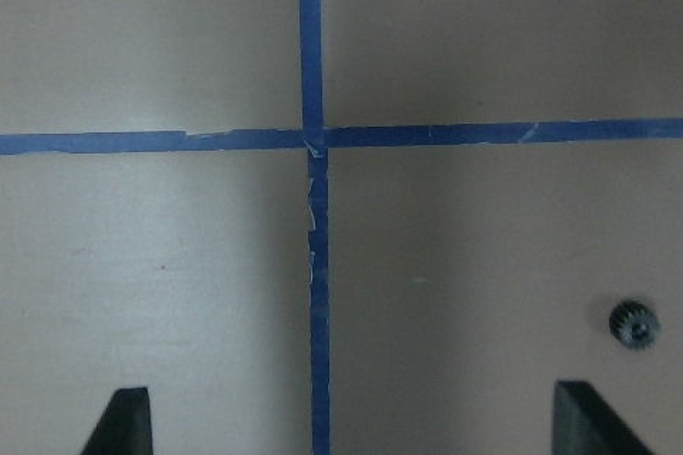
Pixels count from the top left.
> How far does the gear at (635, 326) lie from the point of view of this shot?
That's 13 in.
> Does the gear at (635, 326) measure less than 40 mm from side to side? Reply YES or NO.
YES
